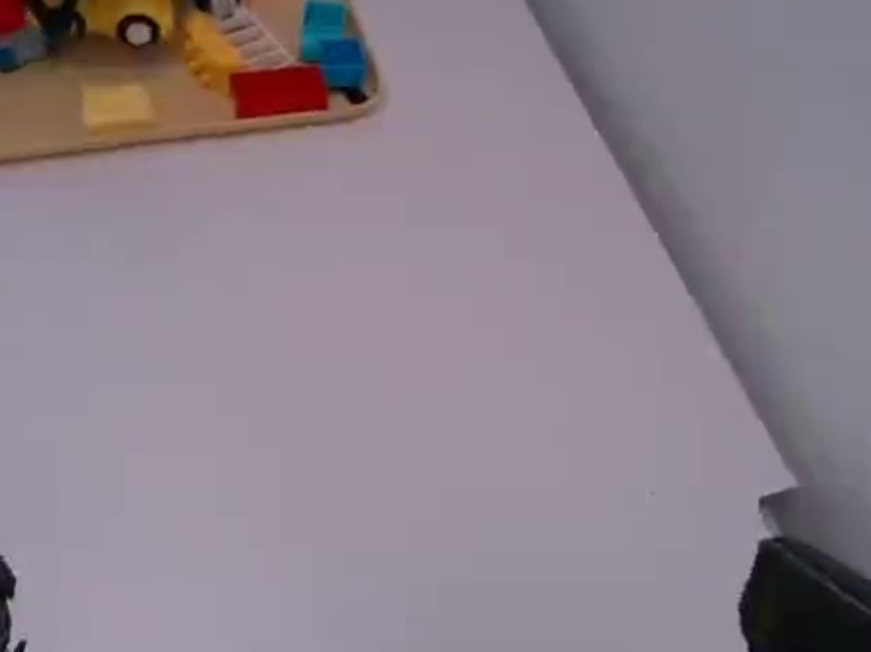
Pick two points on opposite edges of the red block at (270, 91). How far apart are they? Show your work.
Physical size: about 6.4 cm
Edge pixels: (234, 95), (326, 86)
Size in pixels = sqrt((326 - 234)^2 + (95 - 86)^2) = 92 px
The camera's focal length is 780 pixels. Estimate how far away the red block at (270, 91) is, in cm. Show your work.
Depth = focal length * physical size / size in pixels = 780 * 6.4 / 92 = 54.3 cm
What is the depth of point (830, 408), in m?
0.434
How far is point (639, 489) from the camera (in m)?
0.422
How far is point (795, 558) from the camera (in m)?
0.085
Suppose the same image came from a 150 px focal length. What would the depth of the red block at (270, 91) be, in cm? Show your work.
Depth = focal length * physical size / size in pixels = 150 * 6.4 / 92 = 10.4 cm
